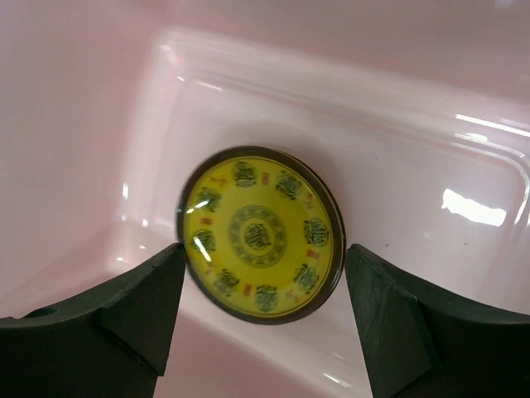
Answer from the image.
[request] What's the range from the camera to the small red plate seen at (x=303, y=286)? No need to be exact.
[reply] I don't see the small red plate anywhere in the frame.
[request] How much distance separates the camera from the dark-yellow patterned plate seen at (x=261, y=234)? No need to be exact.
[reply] I'd say 274 mm.
